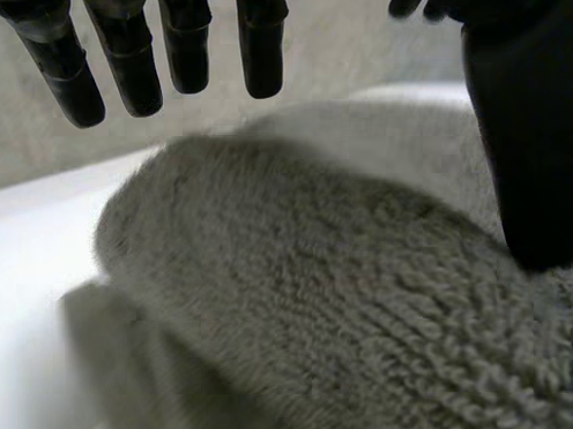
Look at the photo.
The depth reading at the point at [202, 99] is 685mm.
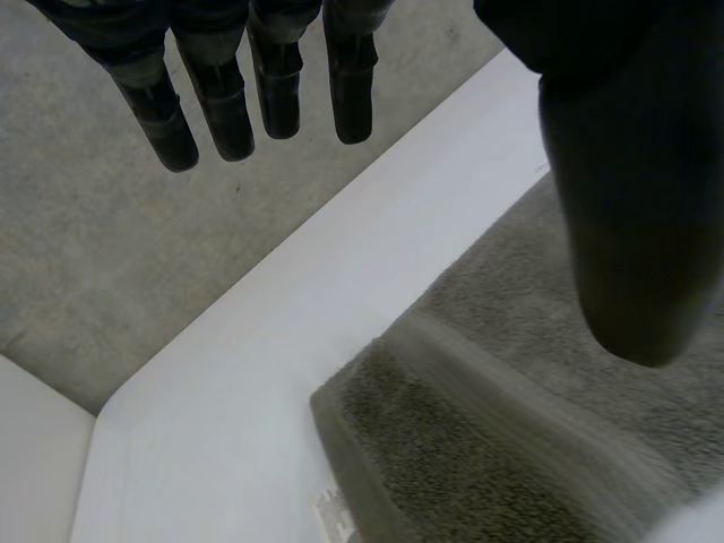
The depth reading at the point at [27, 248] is 542mm.
